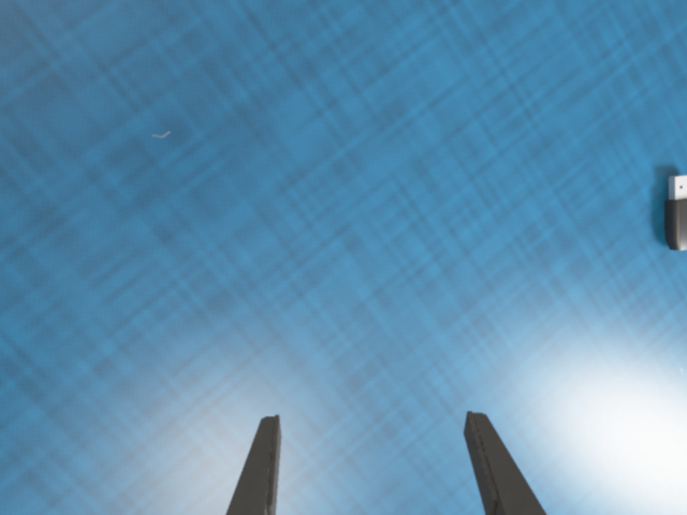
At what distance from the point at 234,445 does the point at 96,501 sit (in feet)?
0.204

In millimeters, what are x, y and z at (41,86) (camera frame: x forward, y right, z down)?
(208, -118, -67)

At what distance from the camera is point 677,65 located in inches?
11.22

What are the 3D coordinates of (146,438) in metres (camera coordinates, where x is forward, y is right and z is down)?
(0.234, -0.086, 0.079)

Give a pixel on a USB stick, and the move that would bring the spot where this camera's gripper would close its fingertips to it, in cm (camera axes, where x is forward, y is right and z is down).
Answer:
(682, 214), offset (13.0, 16.5, -7.0)

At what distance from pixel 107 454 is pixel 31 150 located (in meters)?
0.130

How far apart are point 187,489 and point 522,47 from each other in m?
0.256

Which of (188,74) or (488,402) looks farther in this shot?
(488,402)

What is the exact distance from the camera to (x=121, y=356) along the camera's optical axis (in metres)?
0.227

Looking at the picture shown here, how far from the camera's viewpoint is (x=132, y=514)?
0.236m

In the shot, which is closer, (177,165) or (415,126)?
(177,165)

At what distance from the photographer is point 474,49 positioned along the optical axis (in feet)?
0.834

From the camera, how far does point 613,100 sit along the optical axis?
277 millimetres

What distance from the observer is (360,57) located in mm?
240

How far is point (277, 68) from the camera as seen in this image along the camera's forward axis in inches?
9.09

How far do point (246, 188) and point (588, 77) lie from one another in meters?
0.177

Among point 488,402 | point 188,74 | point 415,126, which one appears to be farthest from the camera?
point 488,402

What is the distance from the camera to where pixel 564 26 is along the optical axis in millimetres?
265
